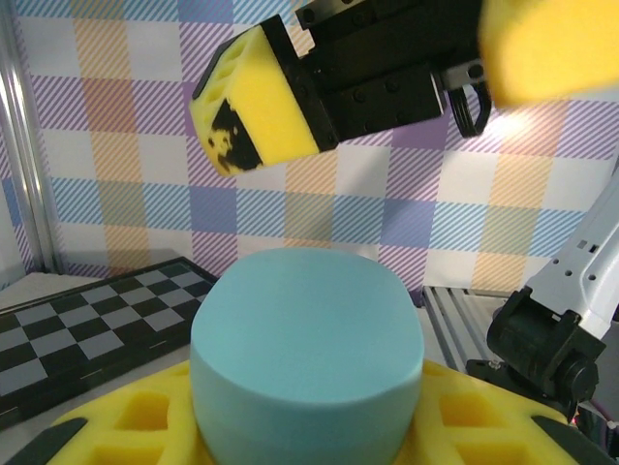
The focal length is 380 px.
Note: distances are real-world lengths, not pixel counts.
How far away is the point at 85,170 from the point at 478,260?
735 millimetres

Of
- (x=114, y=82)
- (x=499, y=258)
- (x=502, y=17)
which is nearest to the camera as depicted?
(x=502, y=17)

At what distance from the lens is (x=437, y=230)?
0.678 meters

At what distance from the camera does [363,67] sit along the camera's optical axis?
163mm

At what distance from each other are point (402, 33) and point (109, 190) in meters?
0.685

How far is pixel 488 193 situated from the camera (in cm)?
64.9

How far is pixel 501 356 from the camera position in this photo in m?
0.377

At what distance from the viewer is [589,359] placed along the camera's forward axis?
33.7 centimetres

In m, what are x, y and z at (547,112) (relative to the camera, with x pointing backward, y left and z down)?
(-0.599, -0.375, -0.188)

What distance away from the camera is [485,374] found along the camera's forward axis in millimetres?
475

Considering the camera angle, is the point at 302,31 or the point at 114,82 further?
the point at 114,82

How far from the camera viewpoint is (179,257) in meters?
0.680

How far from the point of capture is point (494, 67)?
0.071 metres

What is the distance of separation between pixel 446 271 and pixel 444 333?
16.2 cm

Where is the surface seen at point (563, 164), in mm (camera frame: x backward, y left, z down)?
(-625, -416, -112)

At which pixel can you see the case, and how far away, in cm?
(307, 357), 5.3 cm

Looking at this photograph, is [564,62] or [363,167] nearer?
[564,62]

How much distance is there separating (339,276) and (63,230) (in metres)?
0.818
